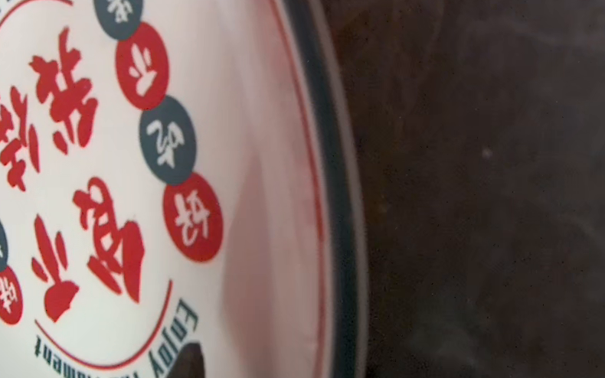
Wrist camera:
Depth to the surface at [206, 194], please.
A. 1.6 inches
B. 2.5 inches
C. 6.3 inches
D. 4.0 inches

D.

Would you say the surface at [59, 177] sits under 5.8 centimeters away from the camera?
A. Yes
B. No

B.

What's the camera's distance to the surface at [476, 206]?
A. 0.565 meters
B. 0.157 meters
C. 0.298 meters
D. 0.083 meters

D.

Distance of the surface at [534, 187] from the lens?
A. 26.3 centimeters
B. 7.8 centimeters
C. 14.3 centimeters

B.

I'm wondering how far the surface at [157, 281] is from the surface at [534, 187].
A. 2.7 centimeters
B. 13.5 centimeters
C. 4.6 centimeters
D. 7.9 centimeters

D.

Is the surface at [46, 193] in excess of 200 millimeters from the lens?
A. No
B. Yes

A.

